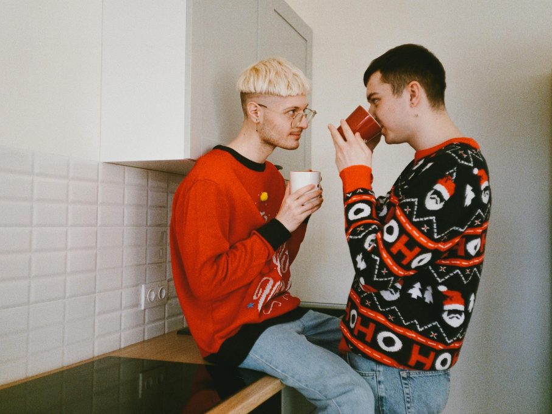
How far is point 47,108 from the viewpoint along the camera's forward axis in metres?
1.27

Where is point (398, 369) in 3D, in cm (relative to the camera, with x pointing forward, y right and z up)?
(113, 28, -38)

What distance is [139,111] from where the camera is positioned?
137 cm

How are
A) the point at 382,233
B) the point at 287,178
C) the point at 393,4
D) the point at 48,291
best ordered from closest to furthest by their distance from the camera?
the point at 382,233 → the point at 48,291 → the point at 287,178 → the point at 393,4

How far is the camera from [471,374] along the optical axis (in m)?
2.13

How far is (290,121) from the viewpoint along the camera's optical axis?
1.41m

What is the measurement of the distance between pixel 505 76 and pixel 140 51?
5.20 feet

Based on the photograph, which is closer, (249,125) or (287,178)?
(249,125)

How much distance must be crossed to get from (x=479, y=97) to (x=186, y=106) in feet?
4.73

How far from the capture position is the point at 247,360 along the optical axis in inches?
49.2

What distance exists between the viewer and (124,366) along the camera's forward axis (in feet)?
4.33

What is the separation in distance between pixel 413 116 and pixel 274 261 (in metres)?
0.54

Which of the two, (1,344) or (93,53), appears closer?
(1,344)

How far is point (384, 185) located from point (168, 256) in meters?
1.11

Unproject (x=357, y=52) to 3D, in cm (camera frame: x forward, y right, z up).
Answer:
(241, 40, 76)

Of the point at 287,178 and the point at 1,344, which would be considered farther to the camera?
the point at 287,178

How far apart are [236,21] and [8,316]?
110 cm

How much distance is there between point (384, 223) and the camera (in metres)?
1.18

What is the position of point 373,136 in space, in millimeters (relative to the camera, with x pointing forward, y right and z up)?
(1276, 255, 185)

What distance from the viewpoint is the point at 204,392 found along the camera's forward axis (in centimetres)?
110

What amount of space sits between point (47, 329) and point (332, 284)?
145cm

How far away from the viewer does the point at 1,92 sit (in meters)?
1.15

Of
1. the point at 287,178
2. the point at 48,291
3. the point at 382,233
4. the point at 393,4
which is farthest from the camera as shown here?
the point at 393,4
